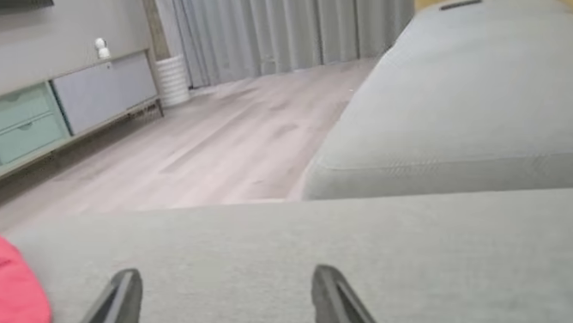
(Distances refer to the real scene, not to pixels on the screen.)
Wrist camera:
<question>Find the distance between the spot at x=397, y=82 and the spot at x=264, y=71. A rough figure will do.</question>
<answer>About 3.3 metres</answer>
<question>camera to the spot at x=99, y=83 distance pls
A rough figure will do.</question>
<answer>About 2.6 metres</answer>
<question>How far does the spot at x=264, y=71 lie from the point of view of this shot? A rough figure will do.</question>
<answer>About 4.1 metres</answer>
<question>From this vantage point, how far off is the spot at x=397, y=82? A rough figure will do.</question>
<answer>About 0.9 metres</answer>
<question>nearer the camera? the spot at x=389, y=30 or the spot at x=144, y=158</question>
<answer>The spot at x=144, y=158</answer>
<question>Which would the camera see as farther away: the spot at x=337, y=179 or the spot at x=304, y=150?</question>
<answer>The spot at x=304, y=150</answer>
